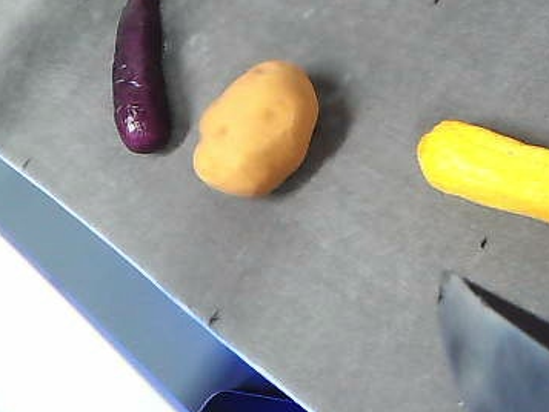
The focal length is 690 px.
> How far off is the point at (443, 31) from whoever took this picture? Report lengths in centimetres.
44 centimetres
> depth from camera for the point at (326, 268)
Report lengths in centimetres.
41 centimetres
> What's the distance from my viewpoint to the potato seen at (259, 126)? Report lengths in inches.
16 inches
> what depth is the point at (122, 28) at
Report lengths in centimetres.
50 centimetres
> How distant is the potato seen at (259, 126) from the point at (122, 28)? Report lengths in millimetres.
170 millimetres
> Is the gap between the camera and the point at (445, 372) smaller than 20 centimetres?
No
